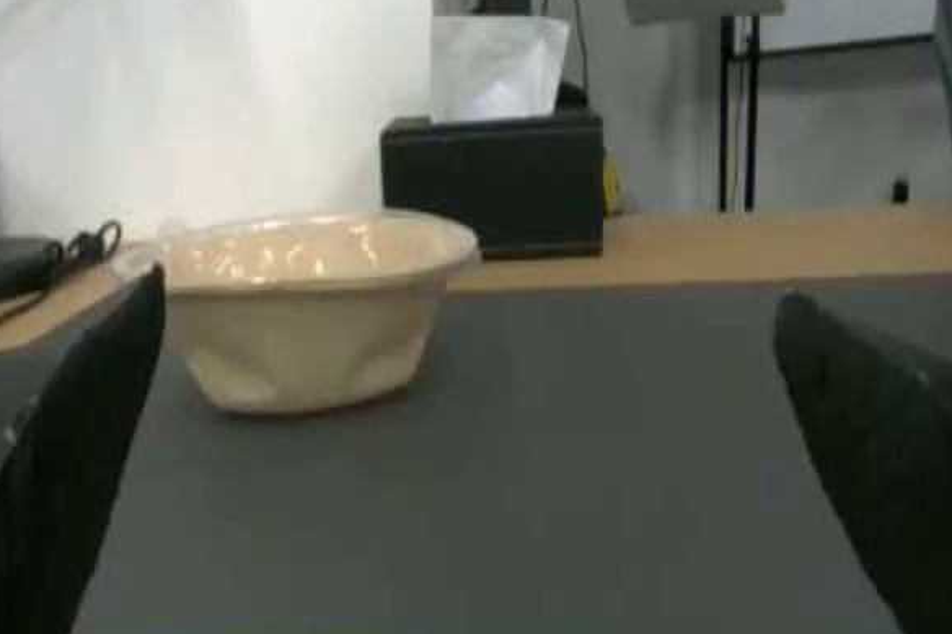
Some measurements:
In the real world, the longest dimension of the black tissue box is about 19.6 cm.
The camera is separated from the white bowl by 42.0 cm.
